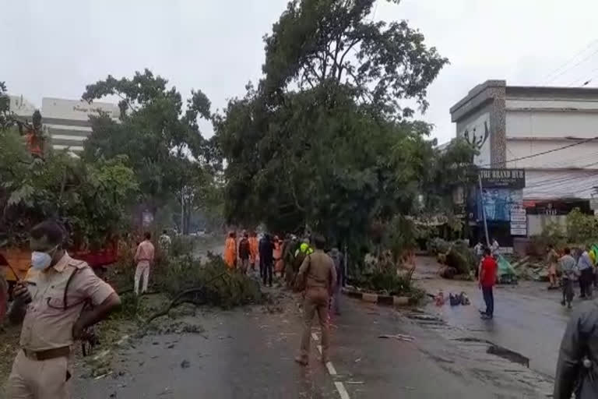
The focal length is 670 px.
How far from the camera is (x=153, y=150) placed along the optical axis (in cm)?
3869

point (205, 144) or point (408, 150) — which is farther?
point (205, 144)

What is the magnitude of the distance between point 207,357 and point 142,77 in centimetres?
3287

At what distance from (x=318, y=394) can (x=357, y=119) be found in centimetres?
1503

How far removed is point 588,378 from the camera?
341 centimetres

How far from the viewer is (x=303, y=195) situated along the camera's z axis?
2216cm

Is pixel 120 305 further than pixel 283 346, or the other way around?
pixel 283 346

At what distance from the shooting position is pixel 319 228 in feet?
70.0

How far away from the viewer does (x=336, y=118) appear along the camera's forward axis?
2231 cm

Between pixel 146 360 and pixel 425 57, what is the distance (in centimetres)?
1823

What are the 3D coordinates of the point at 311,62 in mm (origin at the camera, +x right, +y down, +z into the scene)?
(476, -5067, 24797)

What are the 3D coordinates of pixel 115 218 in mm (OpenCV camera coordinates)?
(-4061, 423, 14812)

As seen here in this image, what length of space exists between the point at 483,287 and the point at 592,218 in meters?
19.4

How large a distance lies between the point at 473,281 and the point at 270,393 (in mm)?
23408

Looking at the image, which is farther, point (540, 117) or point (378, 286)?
point (540, 117)

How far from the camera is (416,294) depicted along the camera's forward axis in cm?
1978

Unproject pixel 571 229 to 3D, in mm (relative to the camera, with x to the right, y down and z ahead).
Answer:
(13543, 1488, 33188)

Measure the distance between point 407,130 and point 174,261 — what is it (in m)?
8.98

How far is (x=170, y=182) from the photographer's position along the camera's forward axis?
132 ft

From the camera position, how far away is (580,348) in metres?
3.41

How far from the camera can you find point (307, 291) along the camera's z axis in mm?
9930

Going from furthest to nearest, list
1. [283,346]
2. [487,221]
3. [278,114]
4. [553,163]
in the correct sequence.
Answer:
[553,163] > [487,221] > [278,114] > [283,346]

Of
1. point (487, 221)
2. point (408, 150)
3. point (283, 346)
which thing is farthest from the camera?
point (487, 221)
